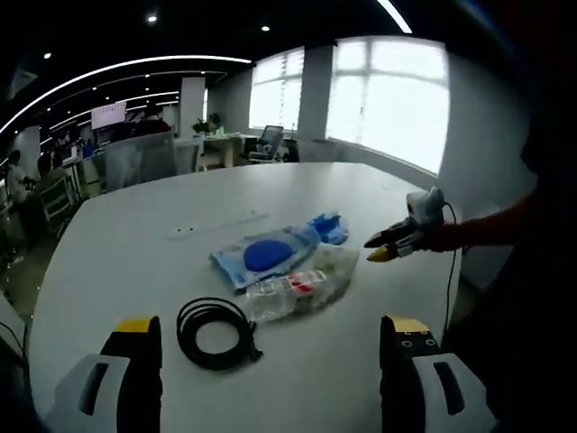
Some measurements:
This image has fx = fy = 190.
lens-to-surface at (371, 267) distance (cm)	39.0
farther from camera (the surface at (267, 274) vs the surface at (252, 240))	surface at (252, 240)
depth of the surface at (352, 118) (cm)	205.9
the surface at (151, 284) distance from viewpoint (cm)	30.4
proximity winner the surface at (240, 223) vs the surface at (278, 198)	surface at (240, 223)
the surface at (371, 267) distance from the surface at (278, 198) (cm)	38.7
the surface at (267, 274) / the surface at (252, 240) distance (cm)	10.7
